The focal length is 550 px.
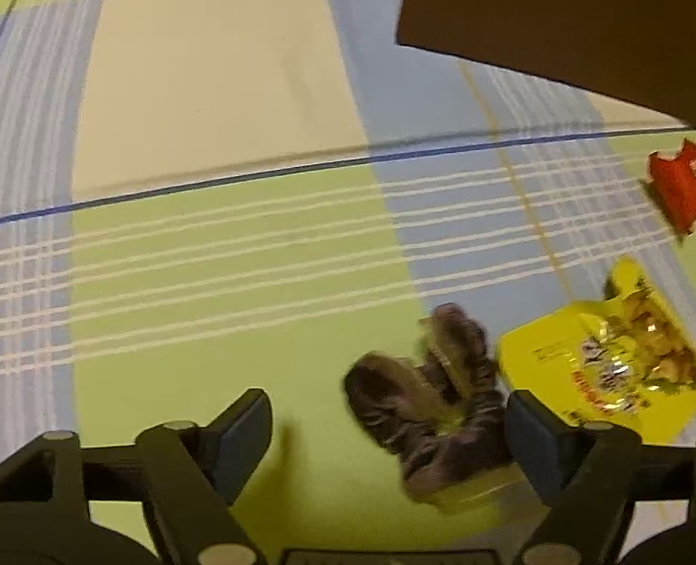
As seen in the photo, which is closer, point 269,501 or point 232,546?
point 232,546

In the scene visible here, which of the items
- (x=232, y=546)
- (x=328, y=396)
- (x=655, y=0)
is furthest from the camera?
(x=655, y=0)

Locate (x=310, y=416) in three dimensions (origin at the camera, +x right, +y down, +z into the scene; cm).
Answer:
(-1.4, 5.1, 20.6)

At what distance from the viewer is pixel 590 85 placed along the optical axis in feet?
0.997

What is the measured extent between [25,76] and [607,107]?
0.354 metres

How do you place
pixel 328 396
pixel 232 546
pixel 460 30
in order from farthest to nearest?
pixel 460 30 > pixel 328 396 > pixel 232 546

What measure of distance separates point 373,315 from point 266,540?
10.0 cm

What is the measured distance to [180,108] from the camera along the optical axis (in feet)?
0.878

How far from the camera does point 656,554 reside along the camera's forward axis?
2.17 inches

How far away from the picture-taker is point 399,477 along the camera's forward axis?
0.643ft

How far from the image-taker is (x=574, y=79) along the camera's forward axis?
303 millimetres

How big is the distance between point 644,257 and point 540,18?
143 millimetres

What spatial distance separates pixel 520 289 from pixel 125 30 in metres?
0.267

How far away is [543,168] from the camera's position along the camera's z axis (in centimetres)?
27.7

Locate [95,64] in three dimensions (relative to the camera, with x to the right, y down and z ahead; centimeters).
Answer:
(-14.7, -12.3, 27.7)

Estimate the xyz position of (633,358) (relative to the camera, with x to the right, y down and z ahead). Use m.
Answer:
(0.121, 0.034, 0.212)

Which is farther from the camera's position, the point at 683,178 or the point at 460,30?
the point at 460,30

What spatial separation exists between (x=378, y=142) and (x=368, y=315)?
93 millimetres

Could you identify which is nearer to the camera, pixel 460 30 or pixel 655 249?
pixel 655 249

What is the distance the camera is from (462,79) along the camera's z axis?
0.977 feet

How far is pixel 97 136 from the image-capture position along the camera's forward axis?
0.255 m

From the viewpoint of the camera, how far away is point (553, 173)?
0.275m

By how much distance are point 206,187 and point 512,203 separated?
147 mm
